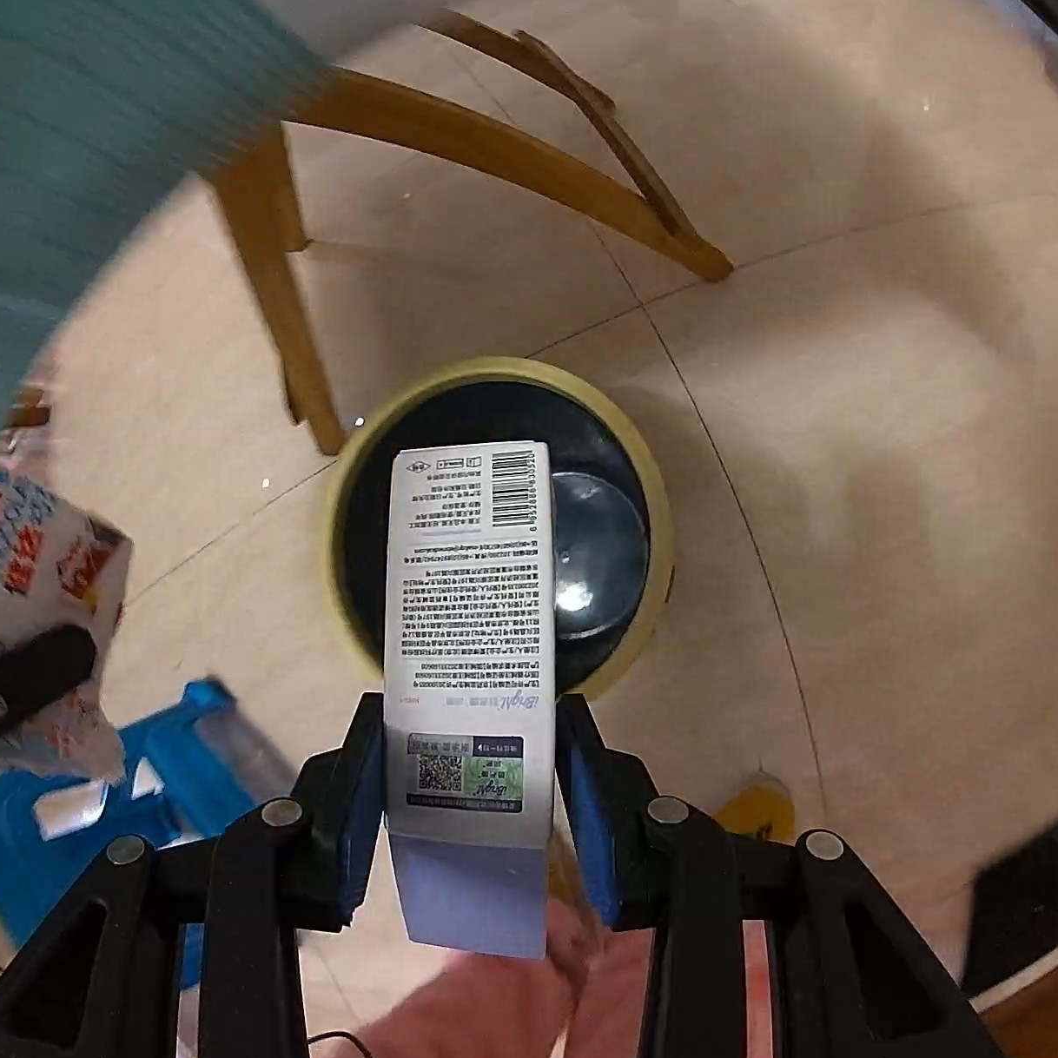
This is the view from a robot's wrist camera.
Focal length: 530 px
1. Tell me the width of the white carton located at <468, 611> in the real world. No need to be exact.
36 millimetres
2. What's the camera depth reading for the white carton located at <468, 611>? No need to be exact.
108 millimetres
